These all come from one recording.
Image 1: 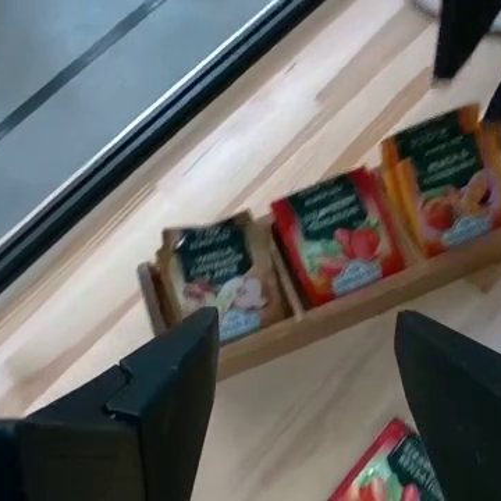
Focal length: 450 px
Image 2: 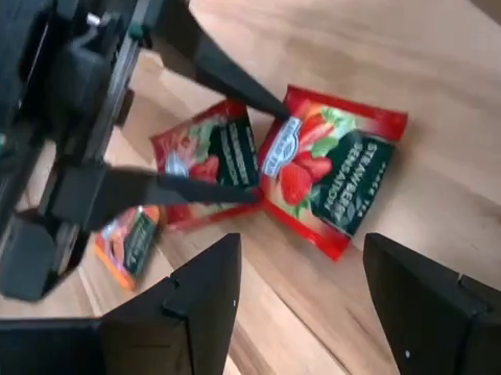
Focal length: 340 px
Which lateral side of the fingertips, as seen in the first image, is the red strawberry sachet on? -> right
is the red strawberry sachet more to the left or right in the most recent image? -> right
